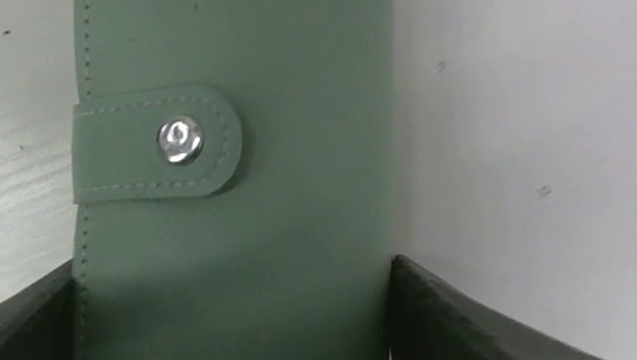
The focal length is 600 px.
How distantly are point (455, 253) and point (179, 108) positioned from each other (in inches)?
3.37

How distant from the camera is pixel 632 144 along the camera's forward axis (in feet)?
0.556

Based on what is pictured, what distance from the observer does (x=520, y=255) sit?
0.164 m

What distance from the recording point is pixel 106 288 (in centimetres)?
11.4

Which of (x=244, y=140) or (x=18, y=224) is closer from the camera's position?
(x=244, y=140)

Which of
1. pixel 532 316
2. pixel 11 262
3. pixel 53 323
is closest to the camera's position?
pixel 53 323

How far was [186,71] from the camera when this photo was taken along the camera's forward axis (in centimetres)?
11.4

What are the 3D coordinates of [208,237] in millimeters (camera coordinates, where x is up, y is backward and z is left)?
(-11, -114, 21)

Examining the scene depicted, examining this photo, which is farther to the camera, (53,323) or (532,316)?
(532,316)

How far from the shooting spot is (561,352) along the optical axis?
0.301 ft

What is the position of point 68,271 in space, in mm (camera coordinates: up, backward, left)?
(-20, -123, 54)

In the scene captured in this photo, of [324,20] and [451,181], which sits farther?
[451,181]

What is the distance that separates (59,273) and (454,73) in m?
0.110

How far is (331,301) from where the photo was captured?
120 millimetres

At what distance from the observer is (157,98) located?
0.367 feet

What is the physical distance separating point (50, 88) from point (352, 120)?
0.078 meters

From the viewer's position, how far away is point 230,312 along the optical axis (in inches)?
4.49

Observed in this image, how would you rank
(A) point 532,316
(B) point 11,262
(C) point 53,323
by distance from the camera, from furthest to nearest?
(A) point 532,316
(B) point 11,262
(C) point 53,323

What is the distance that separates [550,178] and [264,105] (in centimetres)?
8.8

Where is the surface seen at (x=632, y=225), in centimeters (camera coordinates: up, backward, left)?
(-1.2, -16.9, -8.3)

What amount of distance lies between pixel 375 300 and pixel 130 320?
0.051 metres

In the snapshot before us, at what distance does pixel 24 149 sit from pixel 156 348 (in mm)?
67

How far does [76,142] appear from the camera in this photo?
116 mm
